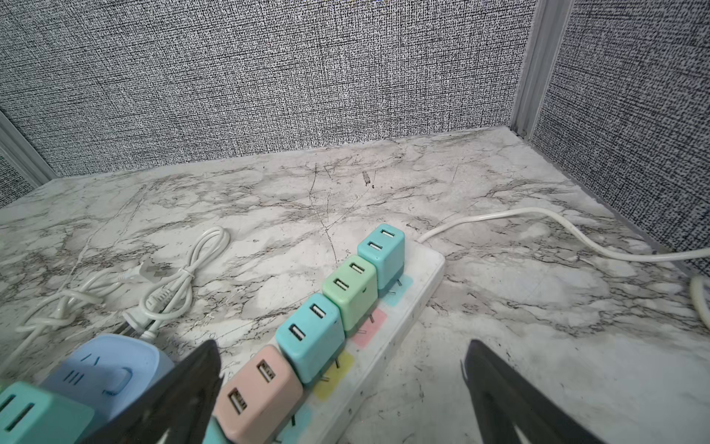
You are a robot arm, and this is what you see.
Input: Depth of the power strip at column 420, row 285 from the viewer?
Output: about 22.7 centimeters
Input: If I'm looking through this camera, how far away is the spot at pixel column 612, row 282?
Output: about 23.5 centimeters
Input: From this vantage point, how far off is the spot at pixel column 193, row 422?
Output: about 8.0 centimeters
